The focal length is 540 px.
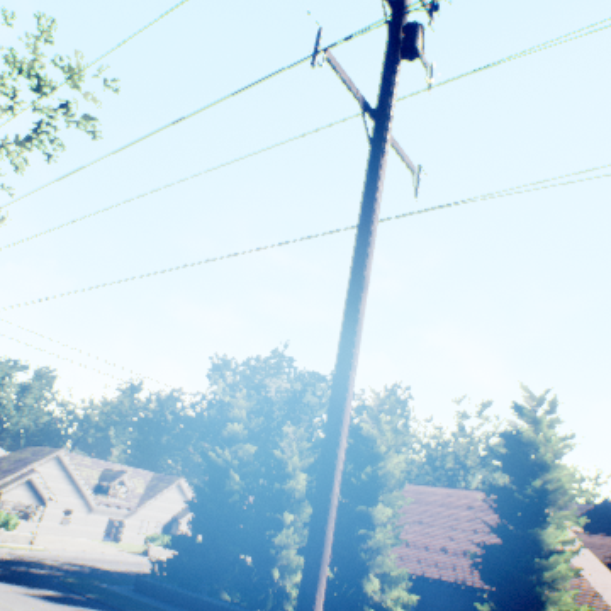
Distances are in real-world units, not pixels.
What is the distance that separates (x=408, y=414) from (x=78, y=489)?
3523cm

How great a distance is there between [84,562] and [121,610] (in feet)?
47.7

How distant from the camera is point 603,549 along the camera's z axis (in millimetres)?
28342

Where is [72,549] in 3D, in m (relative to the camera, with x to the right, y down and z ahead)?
(-17.92, 18.85, 39.67)

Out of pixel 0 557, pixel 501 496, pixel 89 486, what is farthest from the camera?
pixel 89 486

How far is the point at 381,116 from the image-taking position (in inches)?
249

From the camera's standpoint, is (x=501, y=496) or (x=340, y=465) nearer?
(x=340, y=465)

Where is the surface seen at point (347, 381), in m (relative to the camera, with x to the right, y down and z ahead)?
(0.39, 0.74, 5.11)

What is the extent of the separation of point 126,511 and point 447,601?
42.2 meters

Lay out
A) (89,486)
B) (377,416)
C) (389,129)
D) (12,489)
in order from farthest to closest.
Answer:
(89,486)
(12,489)
(377,416)
(389,129)

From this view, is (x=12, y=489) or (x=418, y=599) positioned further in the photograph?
(x=12, y=489)

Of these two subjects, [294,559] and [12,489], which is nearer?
[294,559]

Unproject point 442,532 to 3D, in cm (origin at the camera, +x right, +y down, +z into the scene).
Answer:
(632, 1058, 2423)

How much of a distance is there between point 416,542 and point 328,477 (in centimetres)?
2189

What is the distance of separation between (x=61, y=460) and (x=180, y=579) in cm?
2980

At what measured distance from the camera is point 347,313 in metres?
5.41

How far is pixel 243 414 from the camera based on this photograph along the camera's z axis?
92.4ft

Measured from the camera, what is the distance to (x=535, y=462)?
1874 cm

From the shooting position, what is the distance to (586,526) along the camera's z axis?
4548 cm

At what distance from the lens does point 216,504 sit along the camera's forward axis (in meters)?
26.2

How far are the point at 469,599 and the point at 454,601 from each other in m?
0.64

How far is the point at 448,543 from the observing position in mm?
23259

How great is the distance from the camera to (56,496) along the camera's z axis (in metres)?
48.7
